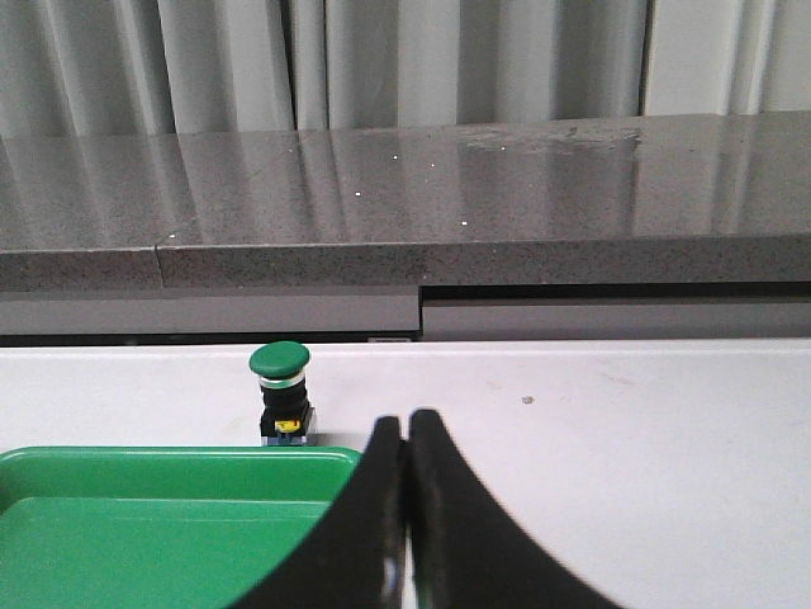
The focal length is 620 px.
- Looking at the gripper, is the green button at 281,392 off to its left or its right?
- Left.
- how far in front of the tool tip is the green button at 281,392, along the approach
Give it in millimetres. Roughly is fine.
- Approx. 248 mm.
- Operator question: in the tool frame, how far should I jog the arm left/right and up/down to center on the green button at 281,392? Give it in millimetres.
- 80 mm left and 128 mm down.
